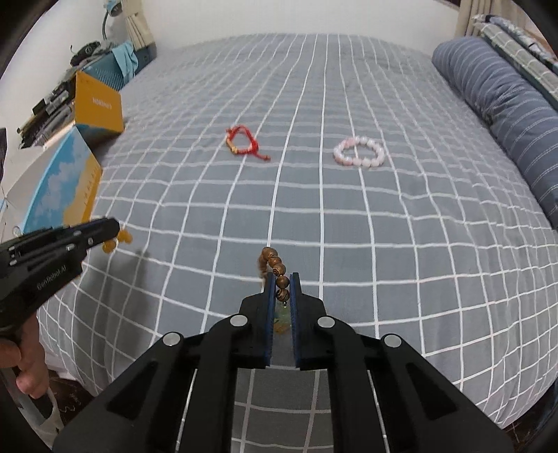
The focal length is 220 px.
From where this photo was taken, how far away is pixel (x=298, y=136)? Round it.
Approximately 30 centimeters.
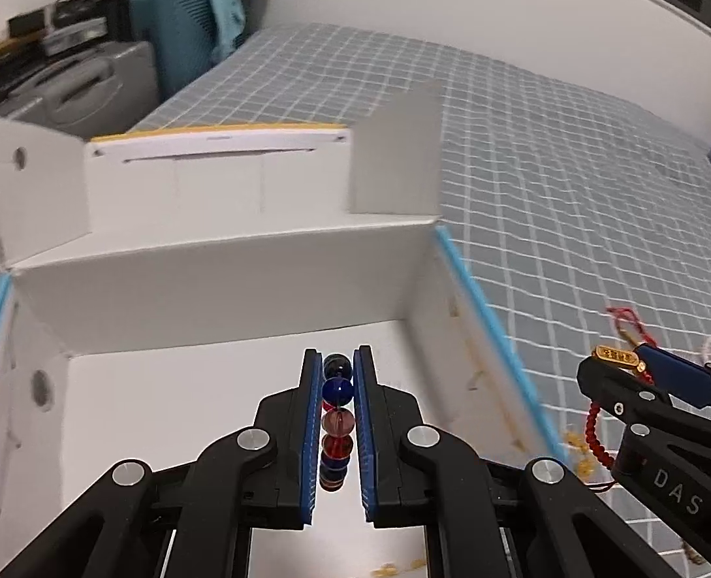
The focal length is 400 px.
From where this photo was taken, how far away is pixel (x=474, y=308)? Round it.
Approximately 26 centimeters.
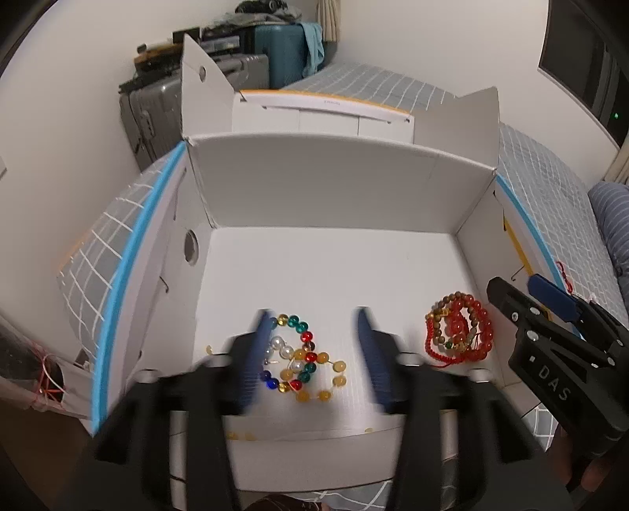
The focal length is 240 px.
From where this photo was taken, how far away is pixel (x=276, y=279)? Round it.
Approximately 24 centimeters.
